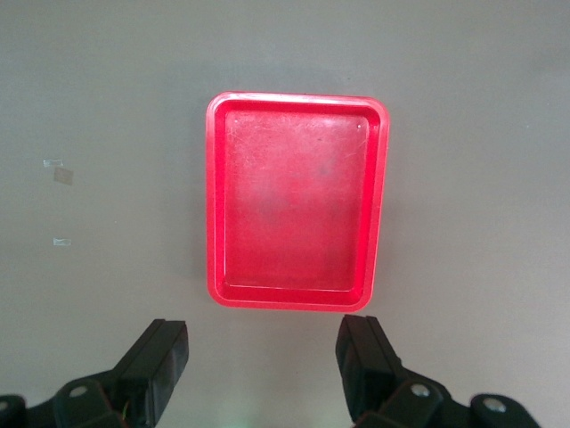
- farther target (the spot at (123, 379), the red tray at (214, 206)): the red tray at (214, 206)
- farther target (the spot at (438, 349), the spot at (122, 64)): the spot at (438, 349)
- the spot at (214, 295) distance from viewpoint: 56 cm
